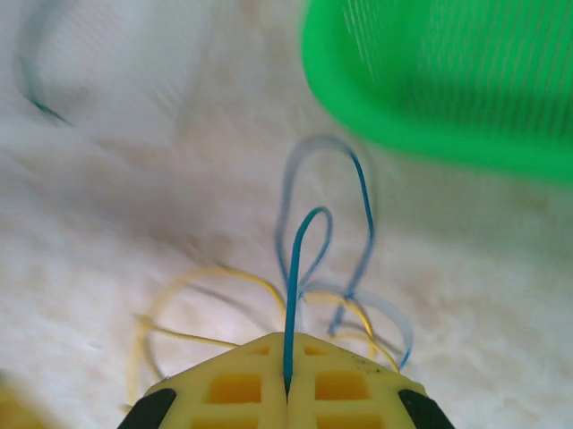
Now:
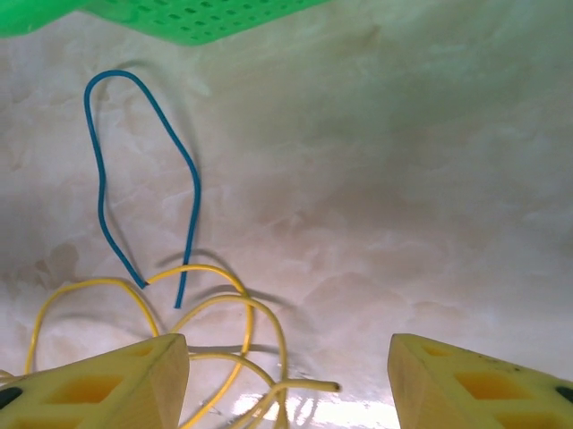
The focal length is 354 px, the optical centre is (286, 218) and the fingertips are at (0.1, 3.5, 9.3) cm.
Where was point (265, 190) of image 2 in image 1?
[419, 271]
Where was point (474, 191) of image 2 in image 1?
out of view
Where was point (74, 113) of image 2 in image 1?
[277, 142]
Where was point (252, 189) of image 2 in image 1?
[409, 265]
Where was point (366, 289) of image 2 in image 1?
[470, 371]
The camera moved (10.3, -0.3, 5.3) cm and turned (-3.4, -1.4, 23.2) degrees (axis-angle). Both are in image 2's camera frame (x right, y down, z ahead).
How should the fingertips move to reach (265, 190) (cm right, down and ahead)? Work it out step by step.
Same point in image 1: (419, 271)
Lens distortion: small
Corrected for the turn = (419, 271) rotated by (3.4, 1.4, -23.2) degrees = (434, 192)
Disparity in x = 434 - 265 = 169 px
Pixels from centre = 434 - 286 = 148 px
Depth = (focal length * move right - pixels from centre * move ahead) / disparity = (354 * 10.3 - 148 * 5.3) / 169 = (3646.2 - 784.4) / 169 = 2861.8 / 169 = 16.9 cm
Right of the camera = (x - centre x) * depth / focal length = (265 - 286) * 16.9 / 354 = -1.0 cm
Down from the camera = (y - centre y) * depth / focal length = (190 - 218) * 16.9 / 354 = -1.3 cm
Offset = (right, down, depth) - fingertips = (-1.0, -1.3, 16.9) - (0.1, 3.5, 9.3) = (-1.1, -4.8, 7.6) cm
If I closed now, would that point be between the fingertips? no
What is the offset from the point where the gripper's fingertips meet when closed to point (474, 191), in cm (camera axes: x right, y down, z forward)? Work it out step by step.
Same point in image 1: out of view, so can't triangulate
Depth: about 13.6 cm
Right of the camera = (x - centre x) * depth / focal length = (474 - 286) * 13.6 / 354 = 7.2 cm
Down from the camera = (y - centre y) * depth / focal length = (191 - 218) * 13.6 / 354 = -1.0 cm
Offset = (right, down, depth) - fingertips = (7.2, -1.0, 13.6) - (0.1, 3.5, 9.3) = (7.1, -4.5, 4.3) cm
If I closed now, would that point be between the fingertips? no
